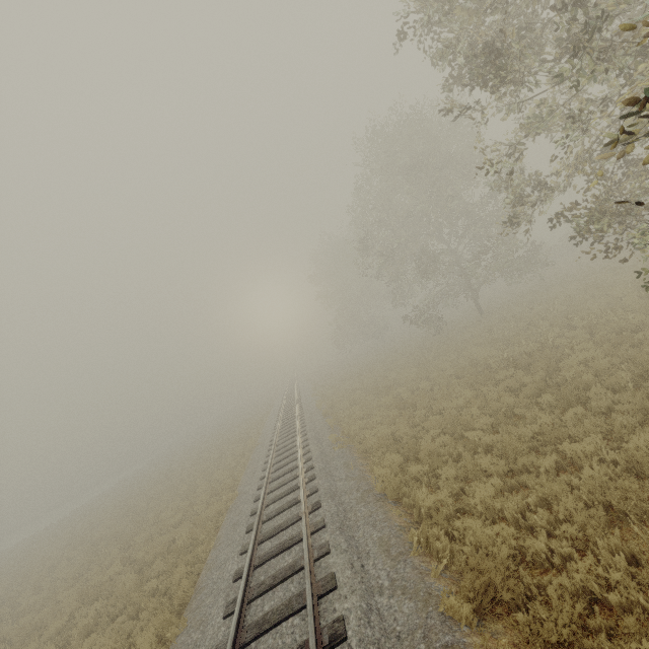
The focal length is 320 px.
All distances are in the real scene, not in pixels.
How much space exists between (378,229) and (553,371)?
73.3 feet

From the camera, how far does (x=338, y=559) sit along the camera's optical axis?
21.9ft

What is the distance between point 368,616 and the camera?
5129 mm

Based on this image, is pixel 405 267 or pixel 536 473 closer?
pixel 536 473

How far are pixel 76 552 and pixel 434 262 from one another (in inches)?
1163

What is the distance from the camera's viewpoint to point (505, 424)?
9.23 m

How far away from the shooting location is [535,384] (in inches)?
390

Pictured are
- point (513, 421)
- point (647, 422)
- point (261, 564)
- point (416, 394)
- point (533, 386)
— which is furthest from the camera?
point (416, 394)

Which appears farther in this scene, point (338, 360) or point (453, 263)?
point (338, 360)

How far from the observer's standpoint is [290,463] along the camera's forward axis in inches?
562

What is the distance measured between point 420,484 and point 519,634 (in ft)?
14.7

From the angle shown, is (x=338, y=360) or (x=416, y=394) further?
(x=338, y=360)

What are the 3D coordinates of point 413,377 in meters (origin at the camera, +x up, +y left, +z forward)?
(-3.16, -5.26, 19.23)

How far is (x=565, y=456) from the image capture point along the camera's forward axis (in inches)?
287

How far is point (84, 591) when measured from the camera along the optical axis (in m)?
12.0

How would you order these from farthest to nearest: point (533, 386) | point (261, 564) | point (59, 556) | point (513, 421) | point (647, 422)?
point (59, 556) > point (533, 386) > point (513, 421) > point (261, 564) > point (647, 422)

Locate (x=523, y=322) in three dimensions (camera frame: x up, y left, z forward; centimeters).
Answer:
(8, -1081, 1761)

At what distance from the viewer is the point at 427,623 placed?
4.65m

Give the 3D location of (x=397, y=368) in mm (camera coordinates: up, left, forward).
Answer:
(-3199, -5258, 23531)

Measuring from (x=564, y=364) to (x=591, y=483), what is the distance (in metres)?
5.97

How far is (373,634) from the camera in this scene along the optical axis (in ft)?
15.7
